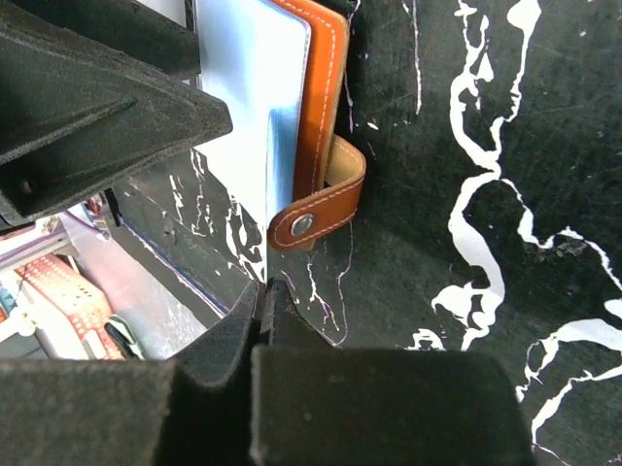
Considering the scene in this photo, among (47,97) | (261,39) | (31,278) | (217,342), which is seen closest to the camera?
(217,342)

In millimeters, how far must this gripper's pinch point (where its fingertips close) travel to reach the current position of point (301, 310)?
105

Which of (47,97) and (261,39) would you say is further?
(261,39)

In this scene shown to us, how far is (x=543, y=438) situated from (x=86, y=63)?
205 mm

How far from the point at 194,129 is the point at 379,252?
89 mm

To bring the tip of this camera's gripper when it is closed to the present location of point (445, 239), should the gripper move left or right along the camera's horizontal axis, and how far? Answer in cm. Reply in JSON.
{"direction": "right", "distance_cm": 6.3}

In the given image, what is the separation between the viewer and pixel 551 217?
0.12 metres

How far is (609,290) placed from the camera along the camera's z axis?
0.392ft

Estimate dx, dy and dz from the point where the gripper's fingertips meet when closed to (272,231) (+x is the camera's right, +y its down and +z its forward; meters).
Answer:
(0.003, -0.020, -0.009)

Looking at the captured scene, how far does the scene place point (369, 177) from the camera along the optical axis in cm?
16.3

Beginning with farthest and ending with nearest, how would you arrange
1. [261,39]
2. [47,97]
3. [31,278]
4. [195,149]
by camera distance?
[31,278] > [195,149] > [261,39] > [47,97]

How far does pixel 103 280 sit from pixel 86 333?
0.14 metres

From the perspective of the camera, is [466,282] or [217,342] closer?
[217,342]

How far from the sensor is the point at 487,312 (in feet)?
0.50

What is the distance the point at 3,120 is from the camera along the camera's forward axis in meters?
0.12

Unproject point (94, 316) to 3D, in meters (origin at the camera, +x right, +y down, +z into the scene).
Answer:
(-0.415, 0.161, 0.781)

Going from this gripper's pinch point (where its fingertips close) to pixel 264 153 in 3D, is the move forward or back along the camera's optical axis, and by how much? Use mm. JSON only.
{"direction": "forward", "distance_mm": 20}

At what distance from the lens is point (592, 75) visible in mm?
100

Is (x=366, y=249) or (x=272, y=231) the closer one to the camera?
(x=272, y=231)

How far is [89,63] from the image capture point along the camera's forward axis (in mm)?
123

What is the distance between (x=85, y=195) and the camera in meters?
0.14

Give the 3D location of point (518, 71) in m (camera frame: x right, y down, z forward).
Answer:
(0.053, -0.041, 0.110)

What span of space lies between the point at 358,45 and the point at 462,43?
0.04 metres

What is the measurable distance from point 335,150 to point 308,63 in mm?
33

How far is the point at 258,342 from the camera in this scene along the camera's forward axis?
3.44 inches

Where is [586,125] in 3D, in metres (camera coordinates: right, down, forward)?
(0.067, -0.026, 0.105)

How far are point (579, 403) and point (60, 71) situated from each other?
0.643 ft
